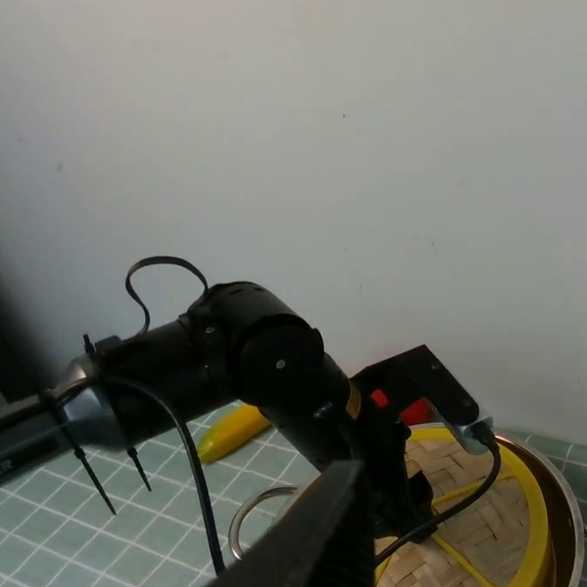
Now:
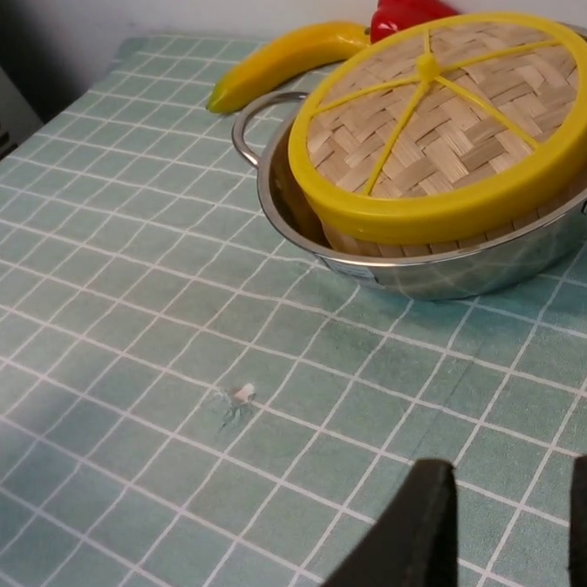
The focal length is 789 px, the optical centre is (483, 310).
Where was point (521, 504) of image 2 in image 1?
out of view
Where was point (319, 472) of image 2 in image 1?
out of view
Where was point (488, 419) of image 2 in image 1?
out of view
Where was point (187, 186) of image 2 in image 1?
[172, 545]
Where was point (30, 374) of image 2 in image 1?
out of view
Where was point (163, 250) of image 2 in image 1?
out of view
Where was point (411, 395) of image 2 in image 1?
out of view
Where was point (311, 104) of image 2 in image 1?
hidden
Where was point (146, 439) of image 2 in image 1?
out of view
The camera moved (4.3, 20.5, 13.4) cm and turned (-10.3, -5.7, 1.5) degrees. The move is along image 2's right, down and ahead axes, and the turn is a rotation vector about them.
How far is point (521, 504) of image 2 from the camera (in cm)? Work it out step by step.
Same point in image 1: out of view, so can't triangulate
Depth ~ 42.8 cm
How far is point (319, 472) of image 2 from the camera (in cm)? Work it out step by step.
Same point in image 1: out of view, so can't triangulate
Depth ~ 47.5 cm
